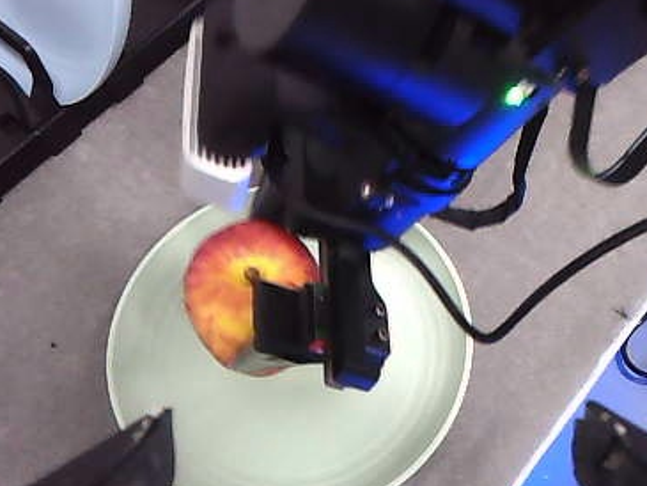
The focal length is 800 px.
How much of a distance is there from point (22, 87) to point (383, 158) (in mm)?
348

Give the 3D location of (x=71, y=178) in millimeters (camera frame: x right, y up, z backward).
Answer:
(-162, 42, -537)

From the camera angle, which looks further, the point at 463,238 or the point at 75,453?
the point at 463,238

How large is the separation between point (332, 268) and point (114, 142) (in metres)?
0.286

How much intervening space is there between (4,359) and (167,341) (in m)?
0.096

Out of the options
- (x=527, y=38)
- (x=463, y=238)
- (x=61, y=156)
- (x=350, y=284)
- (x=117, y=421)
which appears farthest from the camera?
(x=61, y=156)

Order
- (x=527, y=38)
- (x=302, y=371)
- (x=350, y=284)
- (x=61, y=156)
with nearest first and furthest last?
1. (x=527, y=38)
2. (x=350, y=284)
3. (x=302, y=371)
4. (x=61, y=156)

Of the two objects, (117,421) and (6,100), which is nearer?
(117,421)

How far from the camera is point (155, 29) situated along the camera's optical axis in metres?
0.565

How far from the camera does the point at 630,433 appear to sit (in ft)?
0.372

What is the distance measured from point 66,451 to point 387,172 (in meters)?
0.272

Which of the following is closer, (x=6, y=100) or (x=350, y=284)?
(x=350, y=284)

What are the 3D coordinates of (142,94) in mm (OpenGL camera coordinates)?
(-123, 101, -564)

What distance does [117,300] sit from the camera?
0.492 metres

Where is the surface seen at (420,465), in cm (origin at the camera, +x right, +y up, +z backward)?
(5.2, -12.0, -42.7)

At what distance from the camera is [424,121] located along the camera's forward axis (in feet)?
0.868

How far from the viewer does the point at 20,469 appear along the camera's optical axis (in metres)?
0.449

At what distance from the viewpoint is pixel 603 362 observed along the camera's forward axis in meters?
0.448

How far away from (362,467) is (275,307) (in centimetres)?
15.7

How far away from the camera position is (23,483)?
0.445 meters

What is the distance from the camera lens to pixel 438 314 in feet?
1.495

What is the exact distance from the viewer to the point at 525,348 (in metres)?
0.453

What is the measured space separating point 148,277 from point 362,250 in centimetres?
19.3
